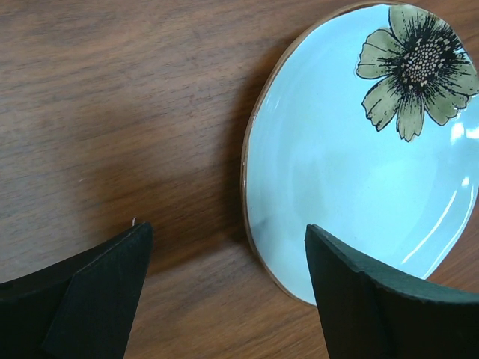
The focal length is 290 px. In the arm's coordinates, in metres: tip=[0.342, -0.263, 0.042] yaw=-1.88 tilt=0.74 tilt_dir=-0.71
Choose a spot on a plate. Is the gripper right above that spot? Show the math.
Plate: at (361, 146)
Going straight down, the gripper lands at: (214, 215)
Offset right in the image ≈ 0.099 m
Offset up in the image ≈ 0.040 m
Image right, in the arm's axes = (cos(yaw), sin(yaw)) = (cos(-1.88), sin(-1.88)) = (-0.304, -0.953)
Image up, in the arm's axes = (-sin(yaw), cos(yaw)) = (0.953, -0.304)
Move = offset right × image right + offset up × image up = 0.099 × (-0.304, -0.953) + 0.040 × (0.953, -0.304) = (0.008, -0.107) m
Target = tip + move = (0.342, -0.263) + (0.008, -0.107) = (0.350, -0.370) m
Length of the move = √(0.008² + (-0.107)²) = 0.107 m
Lined up (within 0.02 m)? 0.107 ≥ 0.02, so no
